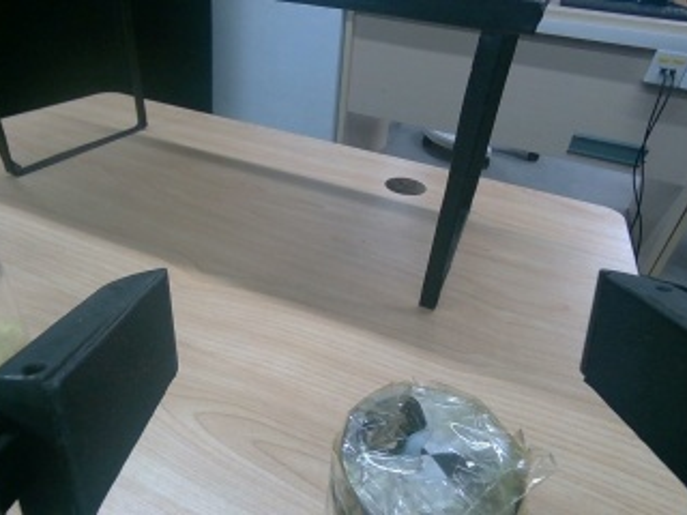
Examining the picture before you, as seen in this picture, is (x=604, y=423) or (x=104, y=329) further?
(x=604, y=423)

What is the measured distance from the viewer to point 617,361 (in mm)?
87

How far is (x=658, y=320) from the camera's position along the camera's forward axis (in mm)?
78

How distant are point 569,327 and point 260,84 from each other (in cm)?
179.3

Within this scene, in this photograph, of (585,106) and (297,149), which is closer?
(297,149)

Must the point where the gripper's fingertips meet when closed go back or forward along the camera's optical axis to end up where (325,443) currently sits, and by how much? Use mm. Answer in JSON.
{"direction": "forward", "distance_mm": 199}

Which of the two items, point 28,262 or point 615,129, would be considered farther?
point 615,129

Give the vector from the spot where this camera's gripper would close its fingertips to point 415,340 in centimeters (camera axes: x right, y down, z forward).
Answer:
(5.5, 6.5, 29.4)

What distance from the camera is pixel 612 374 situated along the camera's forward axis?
0.292ft

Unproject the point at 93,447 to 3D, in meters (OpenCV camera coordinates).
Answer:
(-0.035, 0.026, 0.064)

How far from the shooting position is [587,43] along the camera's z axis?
1.432 metres

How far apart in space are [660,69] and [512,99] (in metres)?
0.420

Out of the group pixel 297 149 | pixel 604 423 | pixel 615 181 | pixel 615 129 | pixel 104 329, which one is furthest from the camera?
pixel 615 181

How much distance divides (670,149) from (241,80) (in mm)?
1596

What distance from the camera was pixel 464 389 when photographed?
36.3 centimetres

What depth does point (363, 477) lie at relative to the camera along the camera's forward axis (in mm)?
169

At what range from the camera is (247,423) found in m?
0.319

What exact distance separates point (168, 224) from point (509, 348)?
1.268ft

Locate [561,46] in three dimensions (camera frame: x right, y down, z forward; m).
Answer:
(0.680, -0.661, 1.465)

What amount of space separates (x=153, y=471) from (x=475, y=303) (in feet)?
1.026

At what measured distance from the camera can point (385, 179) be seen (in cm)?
69.8

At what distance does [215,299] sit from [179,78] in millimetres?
1546

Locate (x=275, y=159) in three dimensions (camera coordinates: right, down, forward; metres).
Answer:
(-0.105, -0.151, 0.726)

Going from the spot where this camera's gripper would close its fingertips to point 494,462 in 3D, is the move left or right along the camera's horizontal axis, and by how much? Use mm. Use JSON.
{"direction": "right", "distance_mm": 47}

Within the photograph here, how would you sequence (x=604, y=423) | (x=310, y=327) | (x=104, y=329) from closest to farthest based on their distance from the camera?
1. (x=104, y=329)
2. (x=604, y=423)
3. (x=310, y=327)

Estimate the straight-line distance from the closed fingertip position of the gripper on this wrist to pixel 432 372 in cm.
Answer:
28.3

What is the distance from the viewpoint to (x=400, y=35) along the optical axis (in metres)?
1.663
